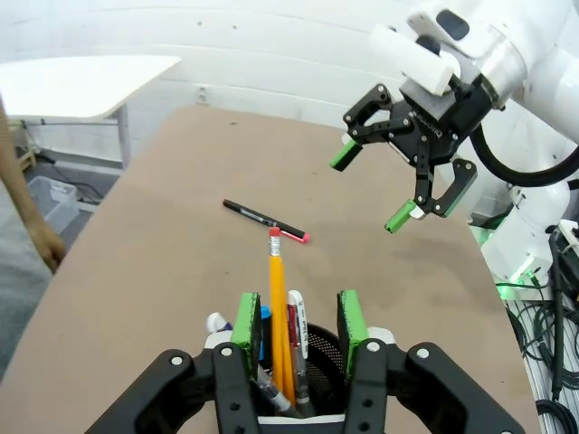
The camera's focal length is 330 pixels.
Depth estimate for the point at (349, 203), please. 50.0cm
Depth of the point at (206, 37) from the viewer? 138.3cm
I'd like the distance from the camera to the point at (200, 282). 35.1cm
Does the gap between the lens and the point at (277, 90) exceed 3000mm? No
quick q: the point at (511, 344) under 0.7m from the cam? Yes
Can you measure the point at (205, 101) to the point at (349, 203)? 137.2cm
